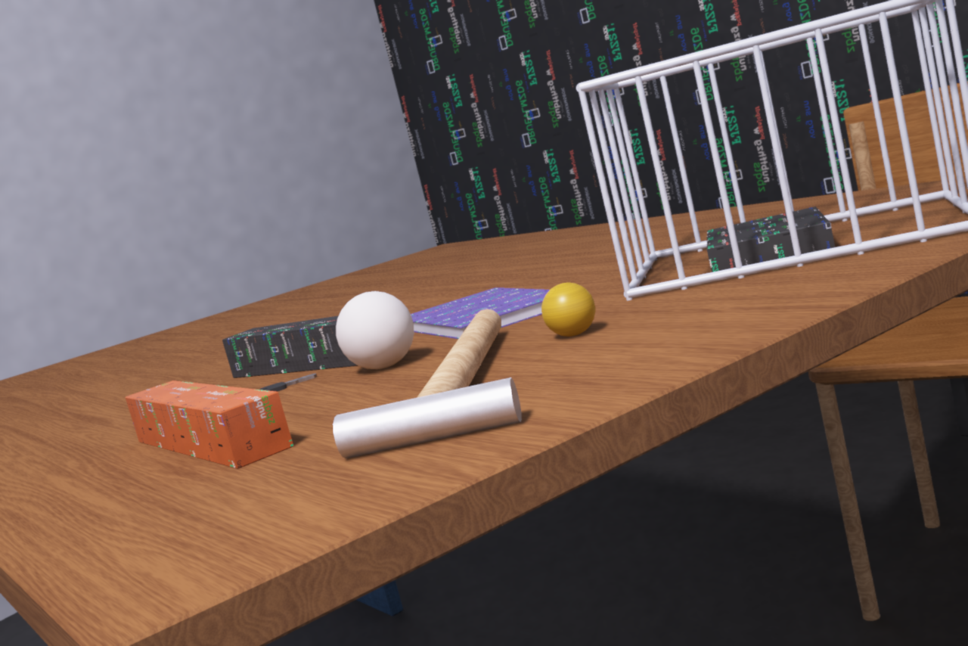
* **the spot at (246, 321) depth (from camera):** 1.575 m
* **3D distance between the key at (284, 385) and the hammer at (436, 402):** 0.341 m
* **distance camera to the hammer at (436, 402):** 0.624 m
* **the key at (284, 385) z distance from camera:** 0.932 m
